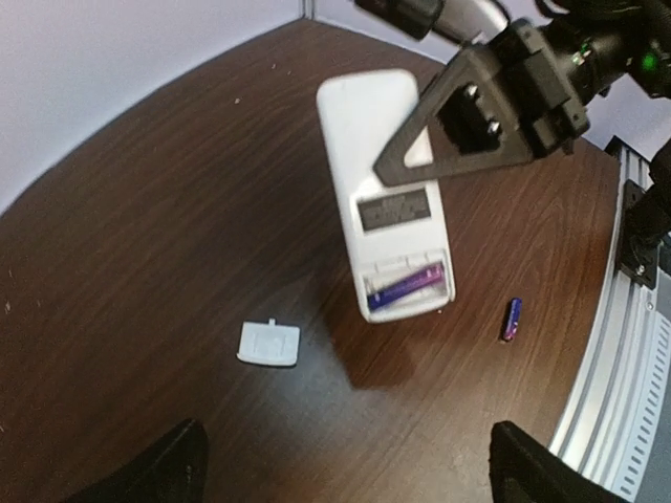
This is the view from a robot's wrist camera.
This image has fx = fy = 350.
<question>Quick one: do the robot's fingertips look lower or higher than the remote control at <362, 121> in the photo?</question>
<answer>lower</answer>
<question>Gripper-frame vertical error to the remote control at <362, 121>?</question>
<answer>up: 8.2cm</answer>
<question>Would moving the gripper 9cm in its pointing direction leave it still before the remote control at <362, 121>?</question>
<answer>yes</answer>
